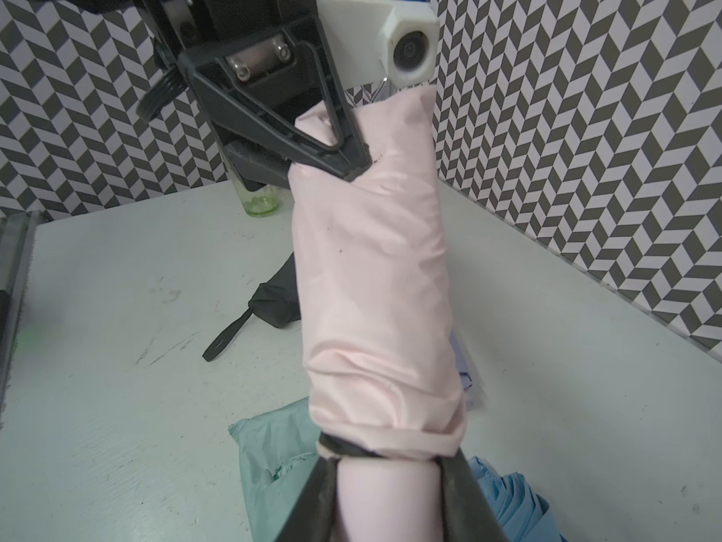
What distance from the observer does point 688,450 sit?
289mm

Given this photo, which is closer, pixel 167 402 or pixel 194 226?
pixel 167 402

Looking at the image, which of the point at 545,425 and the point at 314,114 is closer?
the point at 314,114

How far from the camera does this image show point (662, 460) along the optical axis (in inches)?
11.10

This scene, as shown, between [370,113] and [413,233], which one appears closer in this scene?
[413,233]

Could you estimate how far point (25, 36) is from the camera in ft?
1.40

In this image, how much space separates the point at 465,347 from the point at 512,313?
0.10m

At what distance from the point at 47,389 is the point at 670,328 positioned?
76.5 cm

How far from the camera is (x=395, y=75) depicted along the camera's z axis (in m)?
0.17

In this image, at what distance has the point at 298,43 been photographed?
5.25 inches

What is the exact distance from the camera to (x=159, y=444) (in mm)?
285

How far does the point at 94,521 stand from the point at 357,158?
13.34 inches

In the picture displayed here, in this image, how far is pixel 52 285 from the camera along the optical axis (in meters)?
0.45

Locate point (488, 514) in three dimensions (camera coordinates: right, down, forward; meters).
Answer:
(0.026, 0.046, 0.060)

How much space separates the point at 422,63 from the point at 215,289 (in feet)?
1.26

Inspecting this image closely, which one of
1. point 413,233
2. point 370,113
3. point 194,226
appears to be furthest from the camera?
point 194,226

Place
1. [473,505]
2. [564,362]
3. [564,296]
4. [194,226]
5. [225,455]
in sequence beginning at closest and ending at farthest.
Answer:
[473,505], [225,455], [564,362], [564,296], [194,226]

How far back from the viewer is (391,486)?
0.227 feet

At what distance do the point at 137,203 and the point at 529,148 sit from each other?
0.72 m

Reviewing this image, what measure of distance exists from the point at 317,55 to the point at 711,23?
0.45m

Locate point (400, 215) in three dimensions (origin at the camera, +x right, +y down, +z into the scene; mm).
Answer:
(13, -17, 100)

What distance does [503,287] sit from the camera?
0.46 metres

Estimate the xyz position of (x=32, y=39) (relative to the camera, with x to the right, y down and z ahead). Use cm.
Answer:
(-44.6, -29.1, 43.0)
